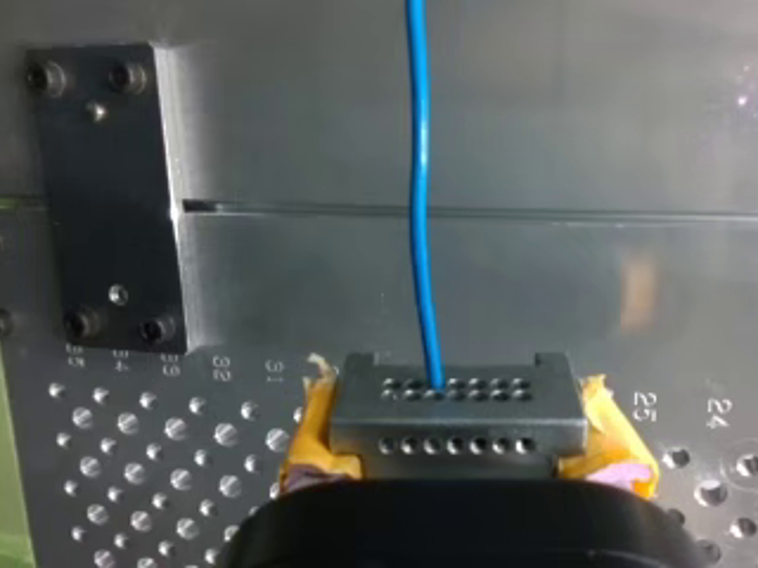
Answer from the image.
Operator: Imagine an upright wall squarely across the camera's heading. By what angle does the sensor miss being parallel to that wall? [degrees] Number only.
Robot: 66
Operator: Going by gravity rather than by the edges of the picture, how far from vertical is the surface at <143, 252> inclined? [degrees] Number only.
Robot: 89
